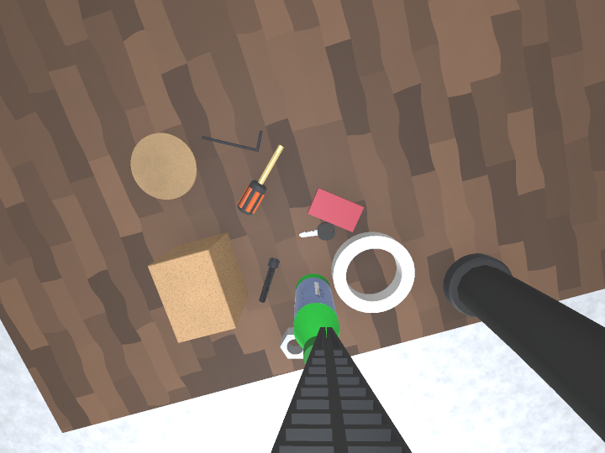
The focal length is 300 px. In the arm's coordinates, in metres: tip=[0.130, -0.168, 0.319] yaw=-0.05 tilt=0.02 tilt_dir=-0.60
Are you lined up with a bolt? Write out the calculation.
Bolt: pixel (269, 278)
Where the gripper would land: (311, 238)
Offset right in the picture ≈ -0.060 m
Offset up in the picture ≈ -0.054 m
Picture right, in the arm's axes = (cos(yaw), sin(yaw)) = (cos(-0.05), sin(-0.05)) = (0.999, -0.050)
Picture up, in the arm's axes = (-sin(yaw), cos(yaw)) = (0.050, 0.999)
Move = offset right × picture right + offset up × picture up = -0.060 × (0.999, -0.050) + (-0.054) × (0.050, 0.999) = (-0.063, -0.051) m
Target = tip + move = (0.130, -0.168) + (-0.063, -0.051) = (0.067, -0.219) m
Length of the move = √((-0.063)² + (-0.051)²) = 0.081 m
Lined up (within 0.02 m)? 0.081 ≥ 0.02, so no
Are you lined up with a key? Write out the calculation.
Key: pixel (322, 231)
Where the gripper would land: (311, 238)
Offset right in the picture ≈ 0.015 m
Offset up in the picture ≈ 0.010 m
Picture right, in the arm's axes = (cos(yaw), sin(yaw)) = (cos(-0.05), sin(-0.05)) = (0.999, -0.050)
Picture up, in the arm's axes = (-sin(yaw), cos(yaw)) = (0.050, 0.999)
Move = offset right × picture right + offset up × picture up = 0.015 × (0.999, -0.050) + 0.010 × (0.050, 0.999) = (0.015, 0.009) m
Target = tip + move = (0.130, -0.168) + (0.015, 0.009) = (0.145, -0.159) m
Length of the move = √(0.015² + 0.009²) = 0.017 m
Lined up (within 0.02 m)? 0.017 < 0.02, so yes
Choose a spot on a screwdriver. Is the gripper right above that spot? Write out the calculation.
Screwdriver: pixel (257, 188)
Where the gripper would land: (311, 238)
Offset right in the picture ≈ -0.070 m
Offset up in the picture ≈ 0.072 m
Picture right, in the arm's axes = (cos(yaw), sin(yaw)) = (cos(-0.05), sin(-0.05)) = (0.999, -0.050)
Picture up, in the arm's axes = (-sin(yaw), cos(yaw)) = (0.050, 0.999)
Move = offset right × picture right + offset up × picture up = -0.070 × (0.999, -0.050) + 0.072 × (0.050, 0.999) = (-0.066, 0.075) m
Target = tip + move = (0.130, -0.168) + (-0.066, 0.075) = (0.064, -0.093) m
Length of the move = √((-0.066)² + 0.075²) = 0.100 m
Lined up (within 0.02 m)? 0.100 ≥ 0.02, so no
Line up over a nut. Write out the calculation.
Nut: pixel (290, 348)
Where the gripper would land: (311, 238)
Offset right in the picture ≈ -0.033 m
Offset up in the picture ≈ -0.166 m
Picture right, in the arm's axes = (cos(yaw), sin(yaw)) = (cos(-0.05), sin(-0.05)) = (0.999, -0.050)
Picture up, in the arm's axes = (-sin(yaw), cos(yaw)) = (0.050, 0.999)
Move = offset right × picture right + offset up × picture up = -0.033 × (0.999, -0.050) + (-0.166) × (0.050, 0.999) = (-0.041, -0.164) m
Target = tip + move = (0.130, -0.168) + (-0.041, -0.164) = (0.089, -0.332) m
Length of the move = √((-0.041)² + (-0.164)²) = 0.169 m
Lined up before moving (within 0.02 m)? 0.169 ≥ 0.02, so no
